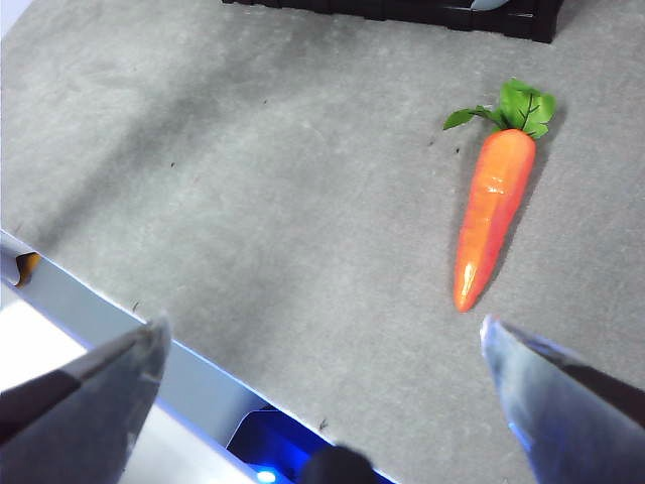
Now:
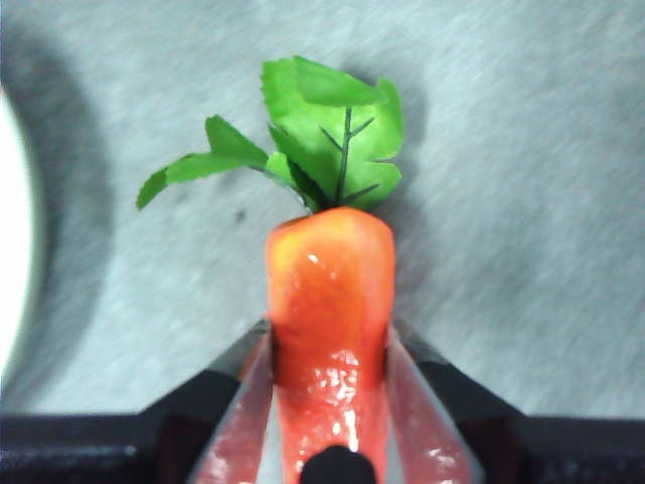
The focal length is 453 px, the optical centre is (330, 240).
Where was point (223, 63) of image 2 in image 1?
[455, 94]
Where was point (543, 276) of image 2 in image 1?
[594, 173]
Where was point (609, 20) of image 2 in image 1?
[627, 82]
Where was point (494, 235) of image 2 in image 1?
[573, 157]
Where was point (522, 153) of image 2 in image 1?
[587, 128]
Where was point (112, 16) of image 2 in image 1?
[406, 76]
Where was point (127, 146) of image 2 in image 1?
[408, 123]
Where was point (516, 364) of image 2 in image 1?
[579, 205]
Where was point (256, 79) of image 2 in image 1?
[470, 100]
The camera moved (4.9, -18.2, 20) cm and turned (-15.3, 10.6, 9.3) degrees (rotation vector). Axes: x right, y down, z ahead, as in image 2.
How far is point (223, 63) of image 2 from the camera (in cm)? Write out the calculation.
Same point in image 1: (455, 94)
Lens distortion: small
With the camera's turn undone = (455, 94) rotated by (15.3, -10.6, -9.3) degrees = (341, -63)
Disparity in y = -63 - 63 = -126 px
Pixels from centre = -63 - 240 = -303 px
Depth = (focal length * move down - pixels from centre * move ahead) / disparity = (453 * (-18.2) - (-303) * 20) / (-126) = (-8244.6 - (-6060)) / (-126) = -2184.6 / (-126) = 17.3 cm
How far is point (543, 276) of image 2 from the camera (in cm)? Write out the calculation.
Same point in image 1: (594, 173)
Lens distortion: small
With the camera's turn undone = (594, 173) rotated by (15.3, -10.6, -9.3) degrees = (485, 16)
Disparity in y = 16 - 276 = -260 px
Pixels from centre = 16 - 240 = -224 px
Depth = (focal length * move down - pixels from centre * move ahead) / disparity = (453 * (-18.2) - (-224) * 20) / (-260) = (-8244.6 - (-4480)) / (-260) = -3764.6 / (-260) = 14.5 cm
